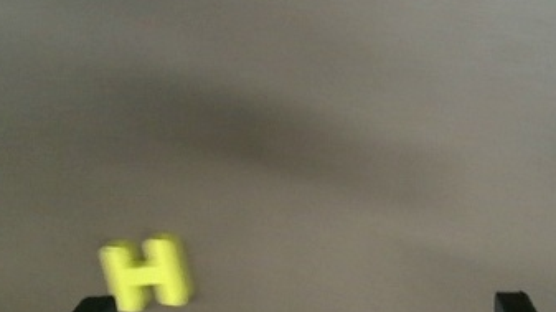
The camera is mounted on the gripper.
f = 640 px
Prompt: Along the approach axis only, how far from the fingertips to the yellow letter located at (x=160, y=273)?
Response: 10.9 centimeters

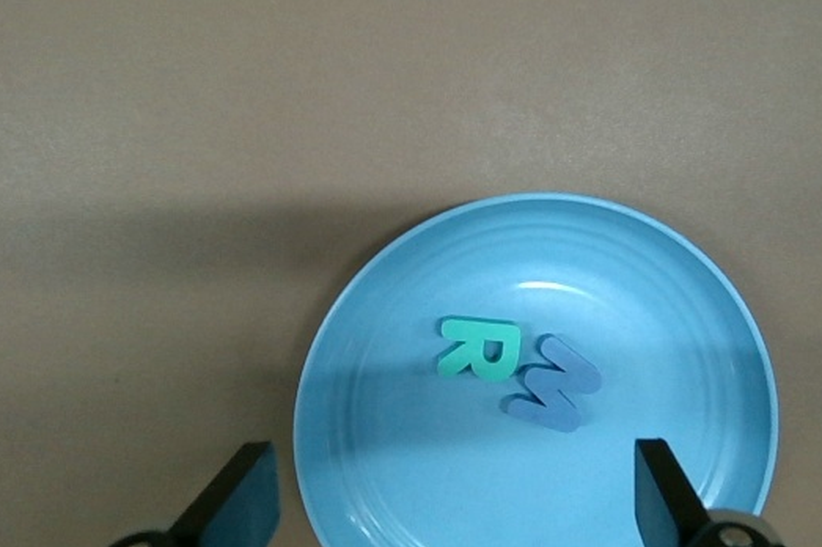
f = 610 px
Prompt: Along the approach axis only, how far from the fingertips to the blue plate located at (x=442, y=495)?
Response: 9.4 centimeters

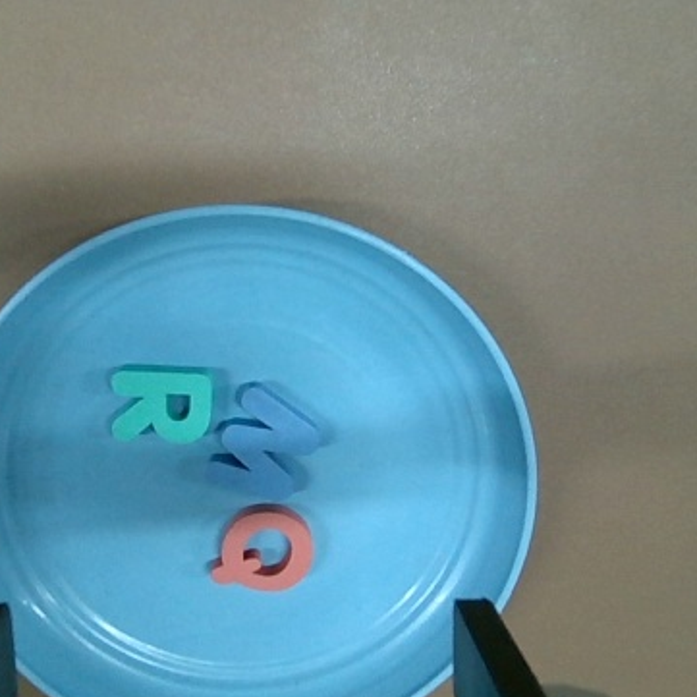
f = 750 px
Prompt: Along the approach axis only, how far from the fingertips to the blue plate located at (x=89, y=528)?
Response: 10.3 centimeters

